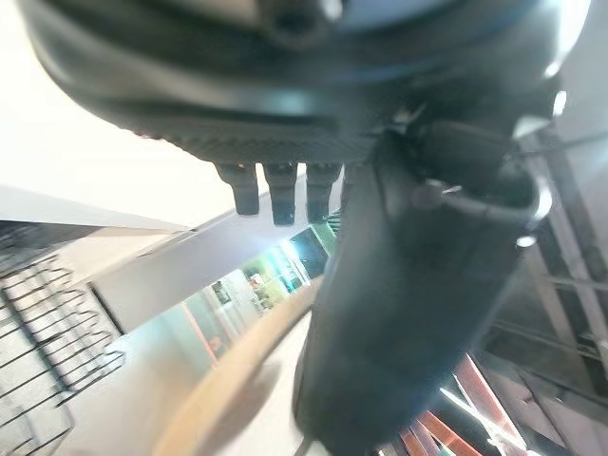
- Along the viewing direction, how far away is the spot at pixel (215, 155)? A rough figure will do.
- 7 centimeters
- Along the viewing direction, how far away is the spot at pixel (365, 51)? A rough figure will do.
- 4 centimeters
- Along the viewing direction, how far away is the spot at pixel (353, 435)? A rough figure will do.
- 8 centimeters
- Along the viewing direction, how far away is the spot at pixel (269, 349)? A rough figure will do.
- 12 centimeters
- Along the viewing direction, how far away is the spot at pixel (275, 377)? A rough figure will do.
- 12 centimeters
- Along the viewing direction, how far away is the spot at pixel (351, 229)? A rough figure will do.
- 6 centimeters
